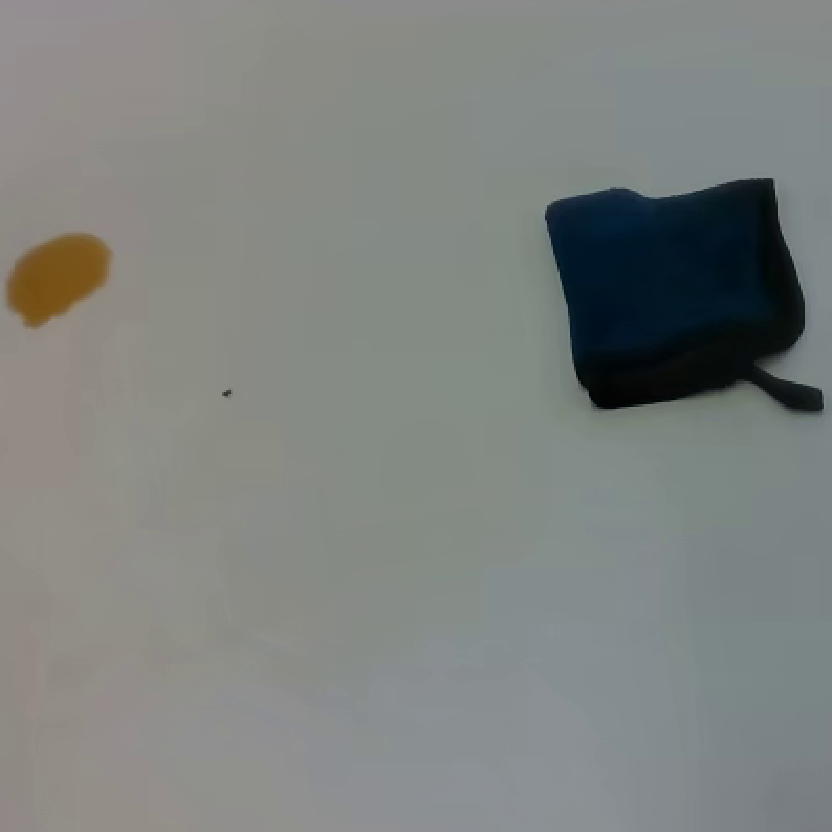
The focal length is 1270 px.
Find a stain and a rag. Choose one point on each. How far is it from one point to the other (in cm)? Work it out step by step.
Stain: at (57, 277), depth ≈ 62.4 cm
Rag: at (673, 286), depth ≈ 58.6 cm
Offset in the image plane ≈ 29.7 cm
Depth offset = 62.4 − 58.6 = 3.8 cm
Total distance = √(offset in the image plane² + depth offset²) = √(29.7² + 3.8²) = 29.9 cm
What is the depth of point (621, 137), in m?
0.65
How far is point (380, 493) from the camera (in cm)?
55.1
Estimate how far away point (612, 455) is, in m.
0.55
